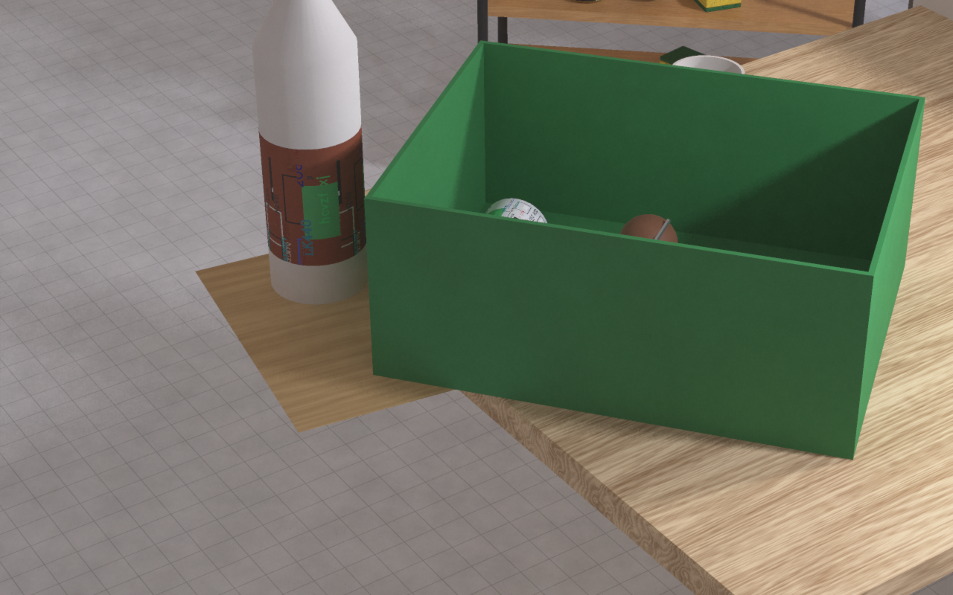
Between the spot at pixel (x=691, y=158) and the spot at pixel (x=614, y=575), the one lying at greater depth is the spot at pixel (x=614, y=575).
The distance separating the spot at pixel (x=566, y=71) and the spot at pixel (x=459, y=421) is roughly 92 centimeters.
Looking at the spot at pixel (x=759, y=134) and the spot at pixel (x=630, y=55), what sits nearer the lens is the spot at pixel (x=759, y=134).
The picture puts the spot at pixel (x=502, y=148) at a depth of 186 centimeters.
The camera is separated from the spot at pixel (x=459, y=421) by 263 centimeters.
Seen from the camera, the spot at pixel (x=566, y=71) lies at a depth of 179 centimeters.
